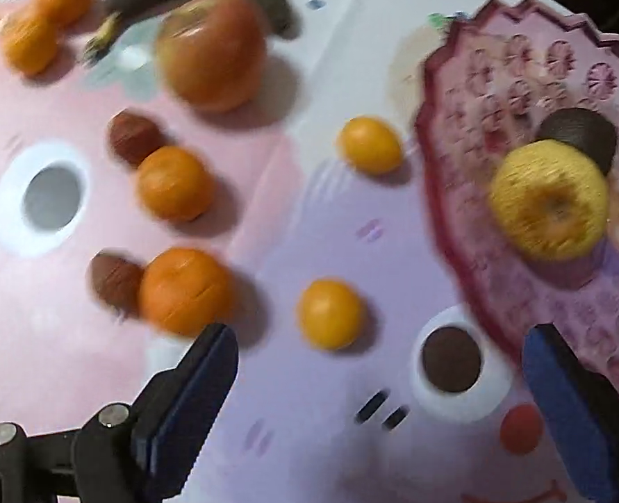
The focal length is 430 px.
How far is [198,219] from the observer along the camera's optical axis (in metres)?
0.22

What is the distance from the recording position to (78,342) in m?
0.20

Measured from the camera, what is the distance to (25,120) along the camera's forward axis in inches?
8.71

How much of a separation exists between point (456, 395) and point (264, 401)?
10.4 centimetres

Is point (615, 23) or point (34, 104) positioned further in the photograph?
point (615, 23)

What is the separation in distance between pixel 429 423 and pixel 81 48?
0.32 meters

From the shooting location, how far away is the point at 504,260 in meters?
0.23

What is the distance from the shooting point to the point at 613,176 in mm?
266

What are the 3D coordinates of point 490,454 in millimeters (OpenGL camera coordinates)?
(99, -120, -212)

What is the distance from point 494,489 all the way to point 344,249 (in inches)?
6.63

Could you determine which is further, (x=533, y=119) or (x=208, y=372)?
(x=533, y=119)

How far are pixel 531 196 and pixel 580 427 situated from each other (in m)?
0.15

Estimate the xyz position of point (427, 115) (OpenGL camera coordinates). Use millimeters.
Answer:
(52, 61, -180)

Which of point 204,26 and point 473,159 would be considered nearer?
point 204,26

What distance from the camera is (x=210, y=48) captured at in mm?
194

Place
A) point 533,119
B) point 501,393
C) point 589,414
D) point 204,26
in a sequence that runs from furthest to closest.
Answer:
point 533,119, point 501,393, point 204,26, point 589,414

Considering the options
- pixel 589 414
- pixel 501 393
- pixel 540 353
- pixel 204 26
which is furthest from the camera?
pixel 501 393

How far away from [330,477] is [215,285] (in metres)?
0.11

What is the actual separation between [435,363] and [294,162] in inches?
5.40

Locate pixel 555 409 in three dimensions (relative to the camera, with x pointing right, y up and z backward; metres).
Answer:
(0.057, -0.039, -0.085)

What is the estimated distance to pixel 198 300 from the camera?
180 millimetres

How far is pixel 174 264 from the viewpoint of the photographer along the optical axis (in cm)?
18.3

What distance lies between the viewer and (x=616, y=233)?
261 mm
